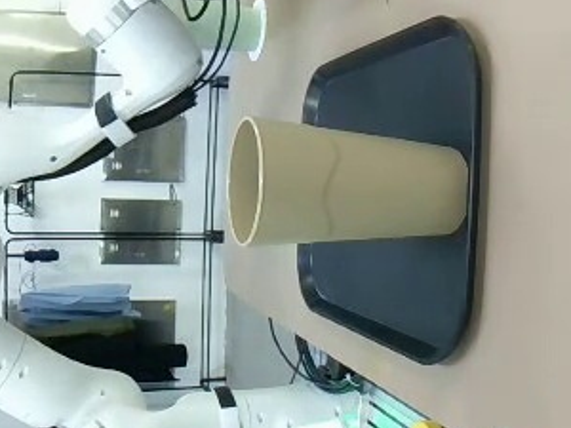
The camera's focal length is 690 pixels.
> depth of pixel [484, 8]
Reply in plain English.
The depth is 0.47 metres.
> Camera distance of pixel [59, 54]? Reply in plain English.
It's 4.23 metres away.
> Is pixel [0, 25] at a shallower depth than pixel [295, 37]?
No.
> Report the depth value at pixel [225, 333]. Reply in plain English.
It's roughly 4.46 metres from the lens.
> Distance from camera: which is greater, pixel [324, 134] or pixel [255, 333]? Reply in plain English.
Pixel [255, 333] is deeper.
